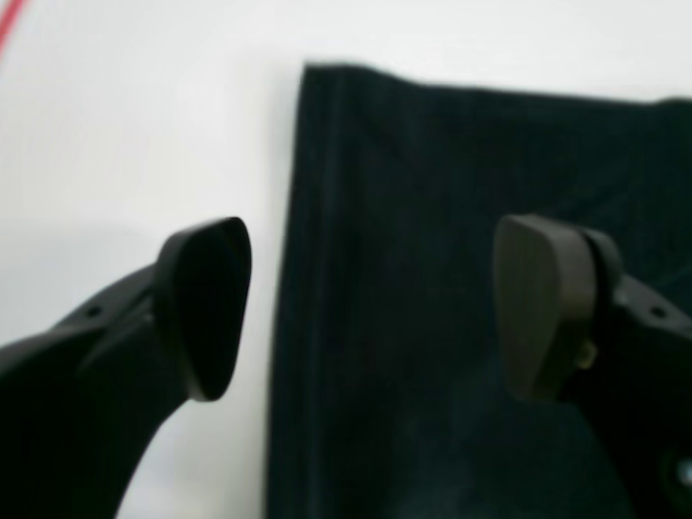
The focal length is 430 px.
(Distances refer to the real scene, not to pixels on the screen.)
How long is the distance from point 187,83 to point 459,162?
0.402ft

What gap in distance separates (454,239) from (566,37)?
11.4 cm

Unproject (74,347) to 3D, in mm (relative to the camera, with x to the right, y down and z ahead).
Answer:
(-40, 13, 67)

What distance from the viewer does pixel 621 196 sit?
163mm

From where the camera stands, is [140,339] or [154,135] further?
[154,135]

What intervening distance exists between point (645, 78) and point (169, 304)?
0.689 ft

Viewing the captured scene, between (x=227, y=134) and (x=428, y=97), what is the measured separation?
0.281 ft

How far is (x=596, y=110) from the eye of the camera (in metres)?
0.17

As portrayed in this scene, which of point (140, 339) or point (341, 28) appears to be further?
point (341, 28)

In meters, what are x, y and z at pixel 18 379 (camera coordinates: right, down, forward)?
(-0.042, 0.016, 0.059)

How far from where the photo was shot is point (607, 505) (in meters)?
0.13

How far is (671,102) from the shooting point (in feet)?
0.56

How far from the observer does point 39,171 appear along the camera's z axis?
18.6cm

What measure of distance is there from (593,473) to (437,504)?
5.2 cm

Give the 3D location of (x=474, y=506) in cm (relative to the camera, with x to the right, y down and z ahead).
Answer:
(4.1, 8.0, 13.2)

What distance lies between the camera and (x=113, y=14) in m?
0.21

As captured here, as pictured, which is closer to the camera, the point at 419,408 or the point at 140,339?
the point at 140,339

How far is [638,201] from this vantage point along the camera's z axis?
0.530ft

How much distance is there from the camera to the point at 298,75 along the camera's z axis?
0.627 ft

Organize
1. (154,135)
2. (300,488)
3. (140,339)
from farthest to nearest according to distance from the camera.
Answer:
1. (154,135)
2. (300,488)
3. (140,339)

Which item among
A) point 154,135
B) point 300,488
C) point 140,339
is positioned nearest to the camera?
point 140,339

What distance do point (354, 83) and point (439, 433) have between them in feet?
0.46

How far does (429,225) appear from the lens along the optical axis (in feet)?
0.55
